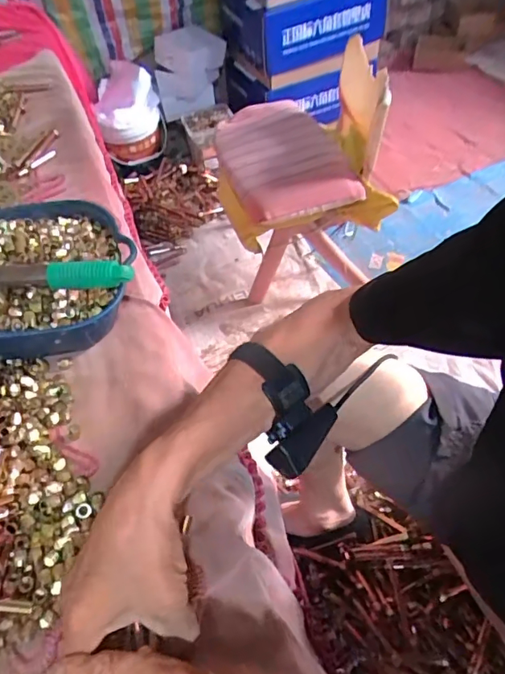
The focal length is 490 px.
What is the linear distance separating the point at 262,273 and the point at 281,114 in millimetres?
392

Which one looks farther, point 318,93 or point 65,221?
point 318,93

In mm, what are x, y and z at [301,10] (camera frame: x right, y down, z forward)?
(139, -918, 1388)

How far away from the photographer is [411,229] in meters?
1.383

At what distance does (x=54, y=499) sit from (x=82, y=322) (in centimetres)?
17.5

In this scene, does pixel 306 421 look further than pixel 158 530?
Yes

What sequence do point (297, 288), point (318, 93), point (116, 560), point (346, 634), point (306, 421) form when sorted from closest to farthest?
point (116, 560) < point (306, 421) < point (346, 634) < point (297, 288) < point (318, 93)

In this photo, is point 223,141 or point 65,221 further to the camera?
point 223,141

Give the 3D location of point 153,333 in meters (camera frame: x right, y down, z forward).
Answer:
(-0.119, -0.004, 0.591)

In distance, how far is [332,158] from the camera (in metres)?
1.062

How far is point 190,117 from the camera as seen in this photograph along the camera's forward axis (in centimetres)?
157.6

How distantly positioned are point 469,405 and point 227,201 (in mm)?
671

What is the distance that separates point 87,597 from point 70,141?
0.813 m

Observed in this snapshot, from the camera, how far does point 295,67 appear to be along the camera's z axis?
1.486 metres

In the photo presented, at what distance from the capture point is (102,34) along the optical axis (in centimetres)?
147.9

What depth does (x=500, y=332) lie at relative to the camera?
1.260 feet

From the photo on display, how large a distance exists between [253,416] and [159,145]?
56.31 inches

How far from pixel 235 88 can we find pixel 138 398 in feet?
4.852

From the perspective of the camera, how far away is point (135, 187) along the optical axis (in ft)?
4.855

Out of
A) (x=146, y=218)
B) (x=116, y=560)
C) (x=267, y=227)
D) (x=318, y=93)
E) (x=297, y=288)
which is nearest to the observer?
(x=116, y=560)

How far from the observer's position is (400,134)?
1.586m

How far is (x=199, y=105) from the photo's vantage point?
5.363ft

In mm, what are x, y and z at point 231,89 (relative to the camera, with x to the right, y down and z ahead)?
(-73, -849, 1694)
